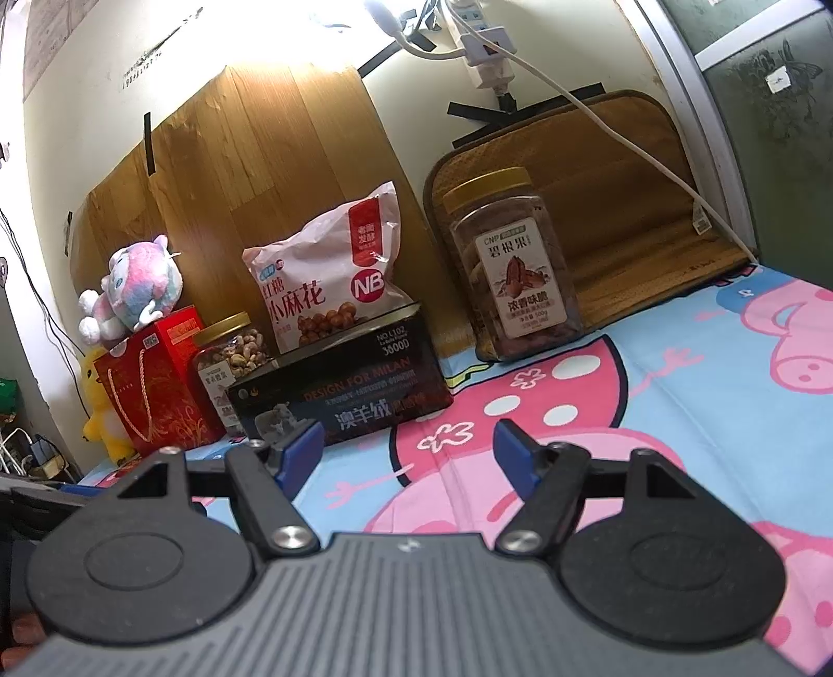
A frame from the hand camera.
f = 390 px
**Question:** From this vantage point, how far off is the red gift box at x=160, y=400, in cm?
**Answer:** 49.9 cm

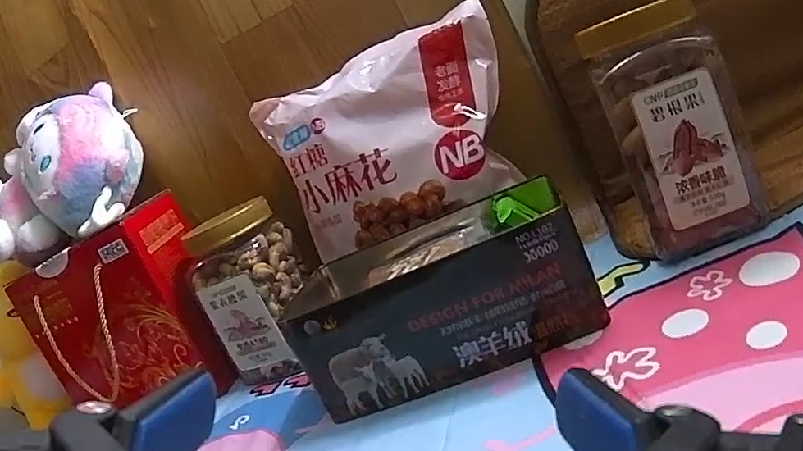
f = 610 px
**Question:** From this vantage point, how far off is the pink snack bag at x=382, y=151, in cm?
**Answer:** 52.0 cm

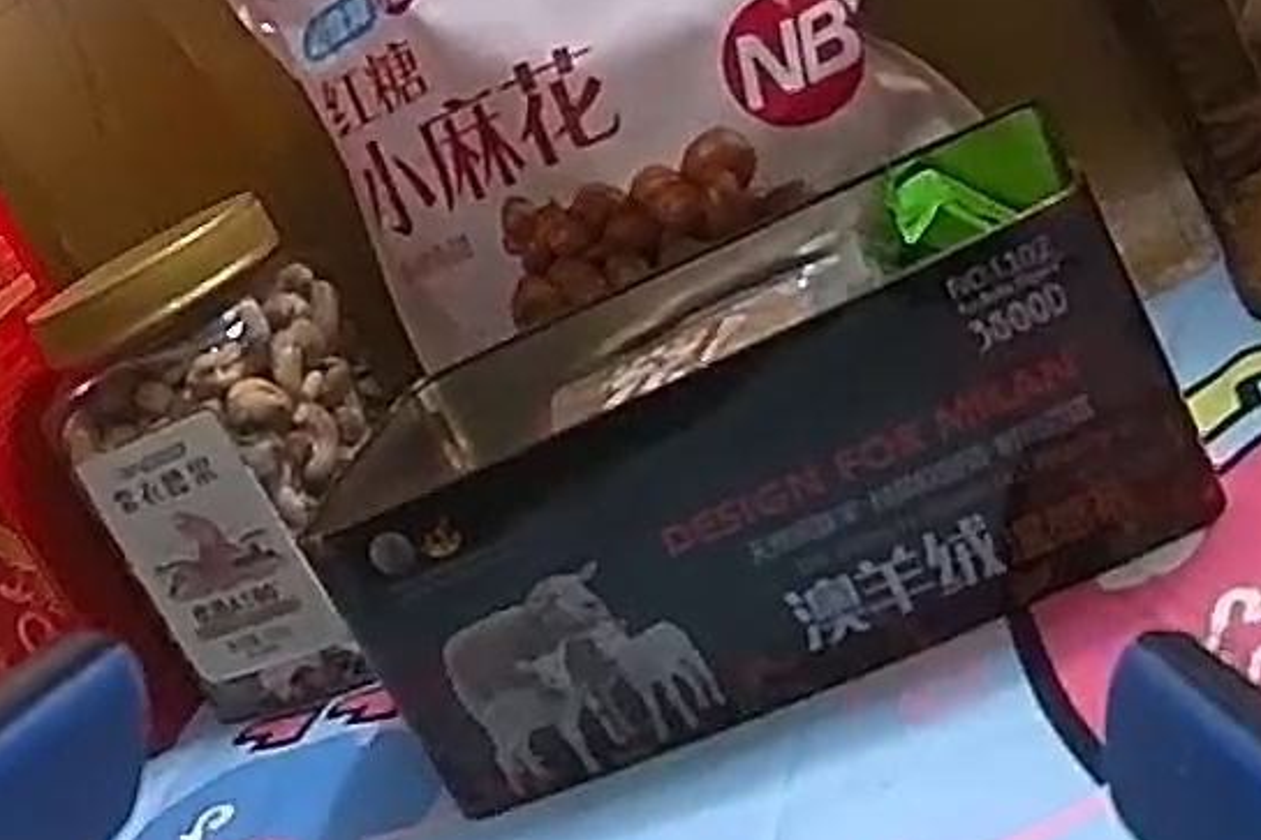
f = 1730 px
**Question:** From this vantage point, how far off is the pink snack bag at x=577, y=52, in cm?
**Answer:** 52.6 cm

